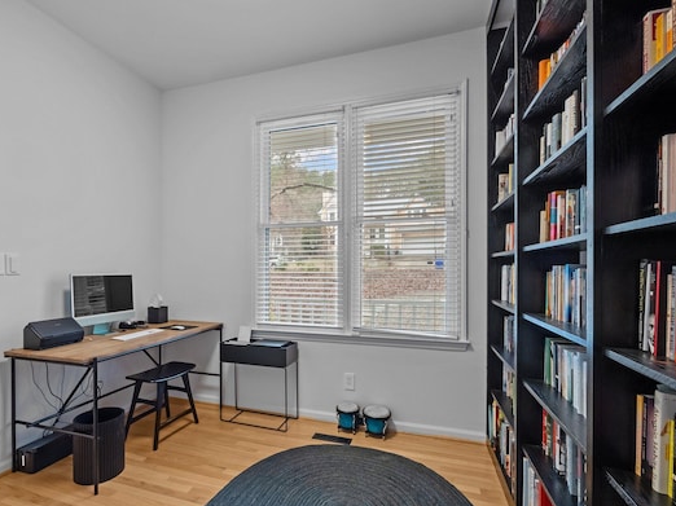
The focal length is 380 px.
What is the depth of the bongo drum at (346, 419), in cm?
279.1
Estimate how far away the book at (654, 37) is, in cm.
97.8
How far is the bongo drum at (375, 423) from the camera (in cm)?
270.6
